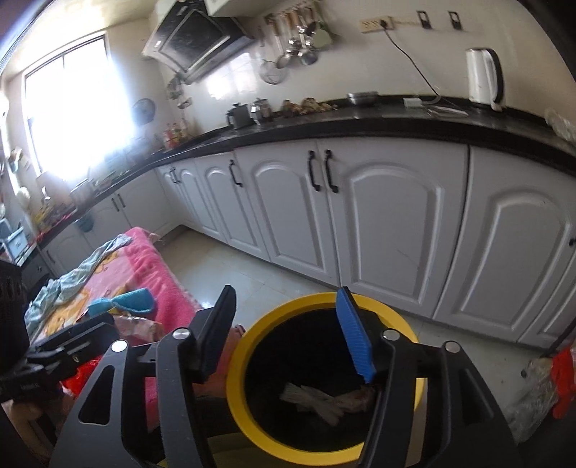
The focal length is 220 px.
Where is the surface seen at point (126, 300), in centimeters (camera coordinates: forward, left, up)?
(32.1, 29.8, -11.9)

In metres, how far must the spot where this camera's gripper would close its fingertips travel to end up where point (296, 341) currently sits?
0.29

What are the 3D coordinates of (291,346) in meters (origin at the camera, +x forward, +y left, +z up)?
(0.369, -0.009, -0.200)

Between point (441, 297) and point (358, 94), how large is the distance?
82.2 cm

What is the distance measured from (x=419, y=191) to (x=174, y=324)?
1.878ft

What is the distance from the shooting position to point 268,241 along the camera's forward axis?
1028mm

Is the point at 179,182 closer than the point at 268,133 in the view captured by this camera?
No

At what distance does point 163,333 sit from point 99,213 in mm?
1683

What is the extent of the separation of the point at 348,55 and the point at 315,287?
3.742ft

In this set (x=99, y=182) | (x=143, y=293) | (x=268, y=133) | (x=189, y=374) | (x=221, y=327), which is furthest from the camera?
(x=99, y=182)

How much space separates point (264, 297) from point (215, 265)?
48.7cm

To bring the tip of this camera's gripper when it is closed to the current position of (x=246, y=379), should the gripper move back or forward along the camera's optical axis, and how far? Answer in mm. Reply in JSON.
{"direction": "forward", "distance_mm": 143}

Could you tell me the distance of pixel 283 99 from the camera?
44.41 inches

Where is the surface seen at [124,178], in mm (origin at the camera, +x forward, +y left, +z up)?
(1428, 1341, 482)

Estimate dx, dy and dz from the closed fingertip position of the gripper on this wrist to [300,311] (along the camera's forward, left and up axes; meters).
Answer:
(0.223, -0.022, -0.088)

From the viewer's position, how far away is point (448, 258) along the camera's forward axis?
1.560 ft

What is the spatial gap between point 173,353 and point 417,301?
0.76m

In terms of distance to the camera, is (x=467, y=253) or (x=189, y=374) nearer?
(x=189, y=374)

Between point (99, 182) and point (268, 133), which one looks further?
point (99, 182)

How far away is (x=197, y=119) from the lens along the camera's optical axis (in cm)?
176.6

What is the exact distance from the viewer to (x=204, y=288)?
122.2 centimetres

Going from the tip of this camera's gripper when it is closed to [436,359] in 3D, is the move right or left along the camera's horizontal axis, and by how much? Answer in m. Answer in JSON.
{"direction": "right", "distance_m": 0.060}

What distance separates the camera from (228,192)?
1018mm

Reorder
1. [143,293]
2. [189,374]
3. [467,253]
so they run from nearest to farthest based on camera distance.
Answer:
[189,374] → [143,293] → [467,253]

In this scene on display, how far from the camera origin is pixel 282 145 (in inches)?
25.32

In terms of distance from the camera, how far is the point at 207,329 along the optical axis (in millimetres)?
90

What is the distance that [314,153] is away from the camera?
0.59 meters
